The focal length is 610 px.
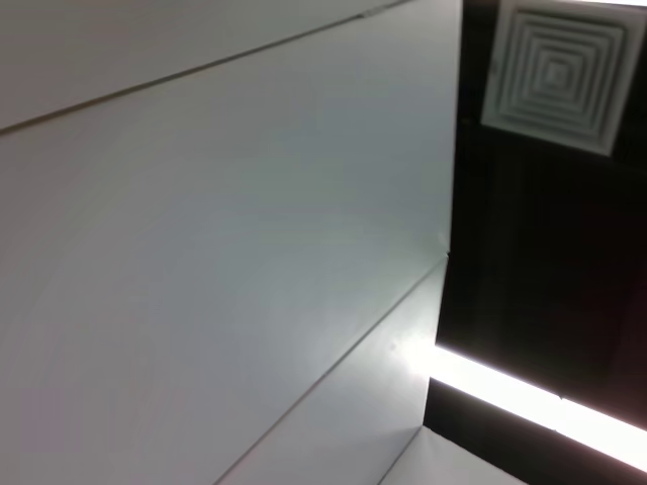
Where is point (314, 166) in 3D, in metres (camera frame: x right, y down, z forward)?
(-0.002, -0.077, 0.601)

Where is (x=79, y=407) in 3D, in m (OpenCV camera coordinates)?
(-0.171, 0.117, 0.448)

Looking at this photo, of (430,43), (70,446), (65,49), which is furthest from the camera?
(430,43)

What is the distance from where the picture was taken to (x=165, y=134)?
17.40 inches

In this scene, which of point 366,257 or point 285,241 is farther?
point 366,257

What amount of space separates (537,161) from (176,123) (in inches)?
62.55

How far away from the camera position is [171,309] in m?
0.494

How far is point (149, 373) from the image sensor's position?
0.494 metres

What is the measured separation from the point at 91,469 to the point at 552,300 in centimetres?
189.0

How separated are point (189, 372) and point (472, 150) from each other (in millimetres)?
1572

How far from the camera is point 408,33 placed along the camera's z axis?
2.249ft

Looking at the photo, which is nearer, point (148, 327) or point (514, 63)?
point (148, 327)

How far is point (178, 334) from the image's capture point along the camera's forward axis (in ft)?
1.671

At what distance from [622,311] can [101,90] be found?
1947 mm

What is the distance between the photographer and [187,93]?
44.8 centimetres

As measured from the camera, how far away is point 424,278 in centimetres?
91.6

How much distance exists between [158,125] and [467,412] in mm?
3116

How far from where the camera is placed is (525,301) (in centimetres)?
216.7

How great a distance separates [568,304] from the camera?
2.067 meters

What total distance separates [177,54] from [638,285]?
1836 mm

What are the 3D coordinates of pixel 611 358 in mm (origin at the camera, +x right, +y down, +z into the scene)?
(983, 379, 2082)

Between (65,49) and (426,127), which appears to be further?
(426,127)

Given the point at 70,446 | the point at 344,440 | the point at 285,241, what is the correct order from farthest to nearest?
1. the point at 344,440
2. the point at 285,241
3. the point at 70,446
